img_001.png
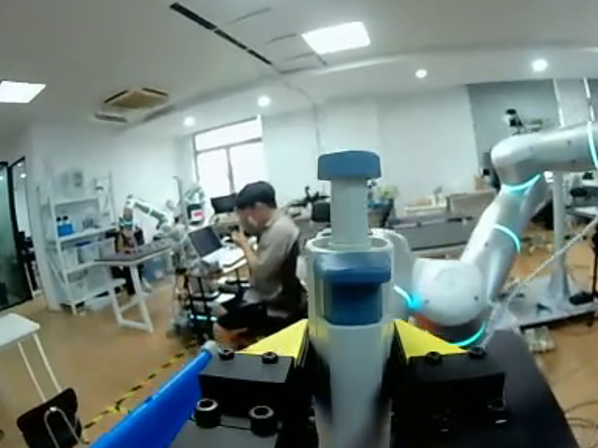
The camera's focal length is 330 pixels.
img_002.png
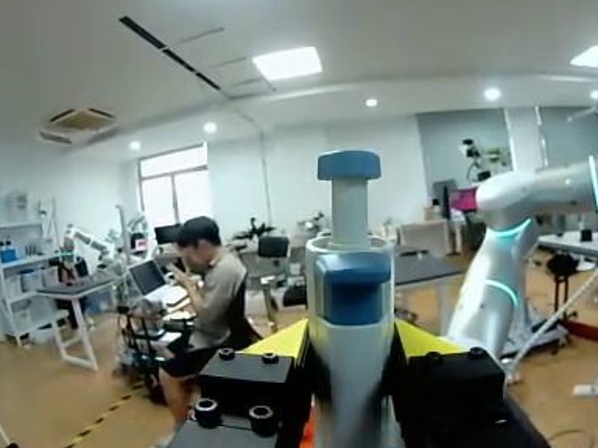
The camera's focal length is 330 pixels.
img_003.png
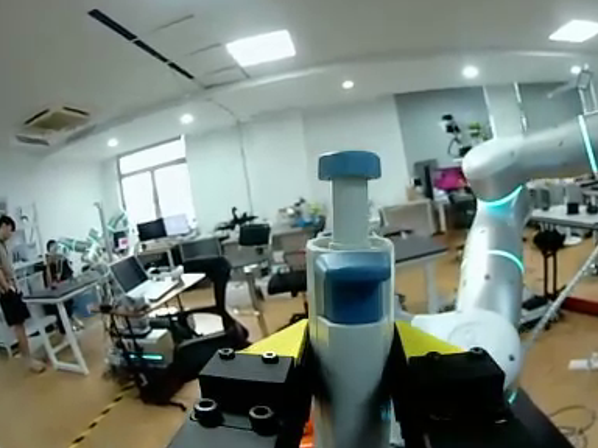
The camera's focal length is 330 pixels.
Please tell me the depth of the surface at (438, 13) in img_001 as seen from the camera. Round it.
Its depth is about 8 feet.
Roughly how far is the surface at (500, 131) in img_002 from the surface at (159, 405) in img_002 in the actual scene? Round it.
roughly 20 feet
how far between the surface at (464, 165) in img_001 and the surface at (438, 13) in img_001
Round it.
I get 10 feet.
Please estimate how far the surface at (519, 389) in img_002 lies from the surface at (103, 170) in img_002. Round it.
Roughly 21 feet in a straight line.
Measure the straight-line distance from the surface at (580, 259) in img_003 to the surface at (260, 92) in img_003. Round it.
They're about 14 feet apart.
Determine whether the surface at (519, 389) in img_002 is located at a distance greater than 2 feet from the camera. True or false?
True
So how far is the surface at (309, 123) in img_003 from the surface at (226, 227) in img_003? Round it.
Around 7 feet.
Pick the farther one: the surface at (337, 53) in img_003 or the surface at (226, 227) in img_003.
The surface at (226, 227) in img_003 lies farther out.
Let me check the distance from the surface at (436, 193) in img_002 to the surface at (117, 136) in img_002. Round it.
~16 feet
